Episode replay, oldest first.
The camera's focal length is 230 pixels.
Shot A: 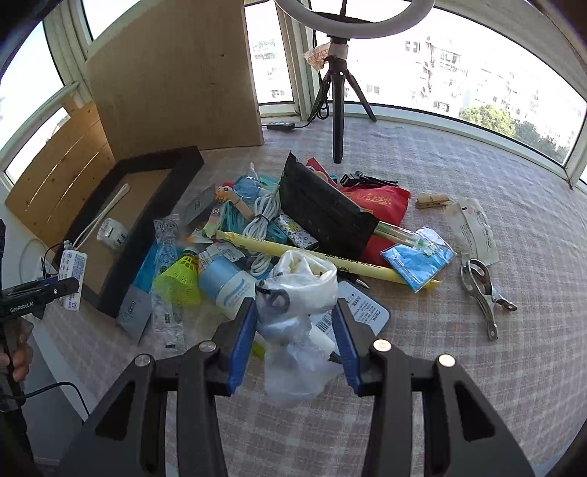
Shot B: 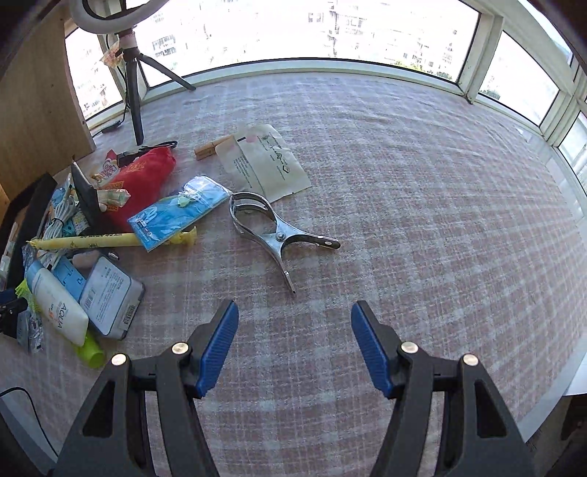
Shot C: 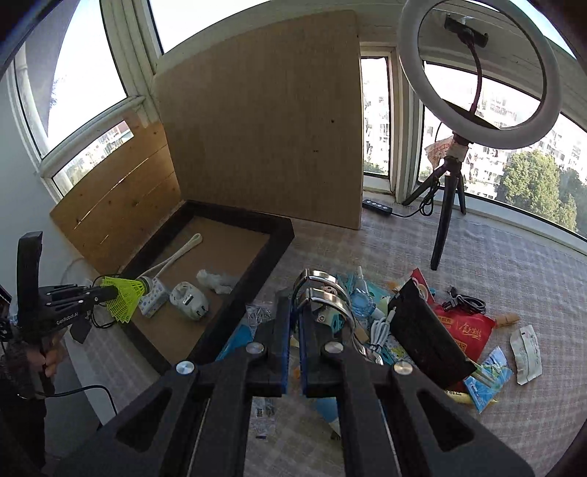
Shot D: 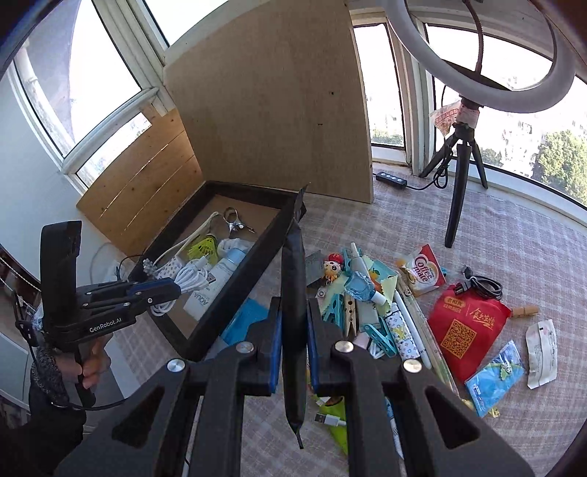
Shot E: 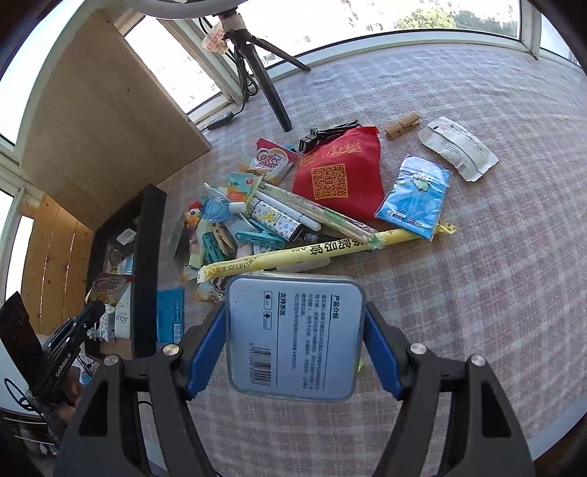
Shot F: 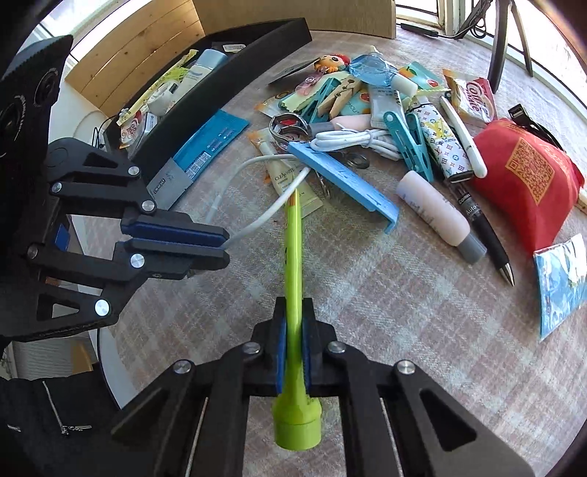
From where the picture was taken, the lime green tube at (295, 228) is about 12.2 cm away.
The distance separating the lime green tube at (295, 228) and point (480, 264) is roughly 12.5 cm.
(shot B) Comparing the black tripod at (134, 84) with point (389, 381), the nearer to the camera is point (389, 381).
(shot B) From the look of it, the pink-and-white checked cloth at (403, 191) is 24.0 cm from the camera.
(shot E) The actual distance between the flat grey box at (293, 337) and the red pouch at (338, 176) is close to 16.5 cm.
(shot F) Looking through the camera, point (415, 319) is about 11.7 cm away.
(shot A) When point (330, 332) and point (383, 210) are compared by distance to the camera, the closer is point (330, 332).
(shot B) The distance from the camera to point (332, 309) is 18.3 cm.
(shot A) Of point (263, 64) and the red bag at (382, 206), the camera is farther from point (263, 64).
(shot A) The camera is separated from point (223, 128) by 41.7 cm.
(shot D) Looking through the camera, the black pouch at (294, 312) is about 11.0 cm away.
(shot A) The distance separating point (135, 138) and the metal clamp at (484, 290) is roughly 82.4 cm.
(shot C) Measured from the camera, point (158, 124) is 55.8 cm away.
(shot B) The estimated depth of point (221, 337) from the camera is 8.7 cm.
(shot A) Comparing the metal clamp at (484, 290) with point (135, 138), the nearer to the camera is the metal clamp at (484, 290).
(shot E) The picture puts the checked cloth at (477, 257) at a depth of 17.4 cm.
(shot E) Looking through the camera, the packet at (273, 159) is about 29.2 cm away.
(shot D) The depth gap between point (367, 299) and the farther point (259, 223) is 21.2 cm.
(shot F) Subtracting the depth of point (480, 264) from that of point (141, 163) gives 9.8 cm.
